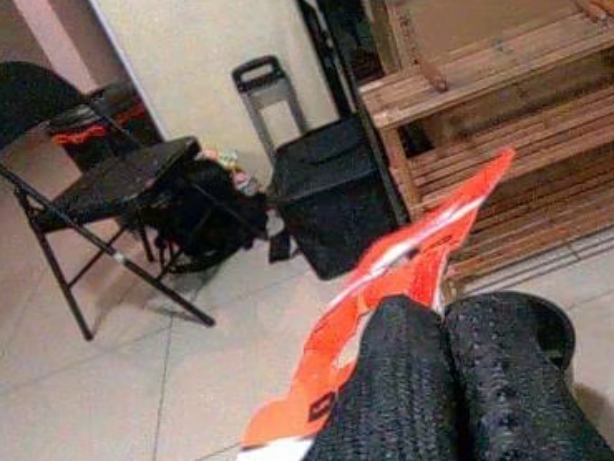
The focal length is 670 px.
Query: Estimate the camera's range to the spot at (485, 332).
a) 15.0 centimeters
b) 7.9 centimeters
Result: b) 7.9 centimeters
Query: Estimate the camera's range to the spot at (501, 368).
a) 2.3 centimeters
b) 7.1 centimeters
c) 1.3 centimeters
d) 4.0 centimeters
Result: b) 7.1 centimeters
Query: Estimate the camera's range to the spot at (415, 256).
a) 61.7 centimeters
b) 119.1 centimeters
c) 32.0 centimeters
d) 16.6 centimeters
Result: d) 16.6 centimeters
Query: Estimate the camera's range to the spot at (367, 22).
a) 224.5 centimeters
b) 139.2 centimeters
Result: b) 139.2 centimeters
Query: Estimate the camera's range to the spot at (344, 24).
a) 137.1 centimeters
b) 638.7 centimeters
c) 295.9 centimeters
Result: a) 137.1 centimeters
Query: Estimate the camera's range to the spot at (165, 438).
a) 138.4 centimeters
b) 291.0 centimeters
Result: a) 138.4 centimeters
